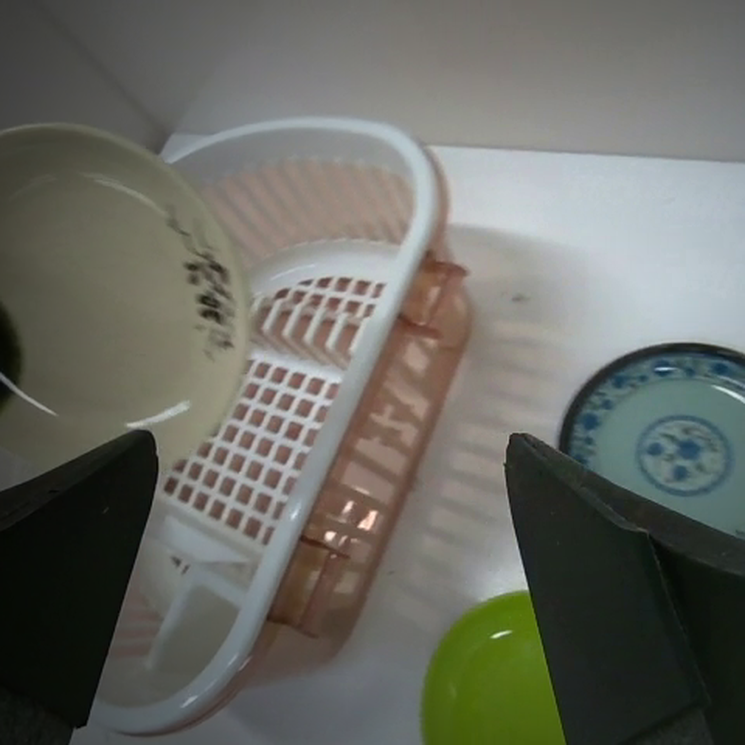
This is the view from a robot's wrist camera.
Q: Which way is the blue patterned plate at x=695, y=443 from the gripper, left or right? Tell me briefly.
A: Right, that's it.
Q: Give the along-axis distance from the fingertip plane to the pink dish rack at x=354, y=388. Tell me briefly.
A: 12.4 centimeters more.
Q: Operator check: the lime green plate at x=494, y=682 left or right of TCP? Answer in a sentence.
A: I'd say right.
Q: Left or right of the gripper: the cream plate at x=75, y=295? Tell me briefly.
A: My answer: left.
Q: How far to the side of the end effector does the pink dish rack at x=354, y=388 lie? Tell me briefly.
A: 0.6 centimeters to the right, approximately.
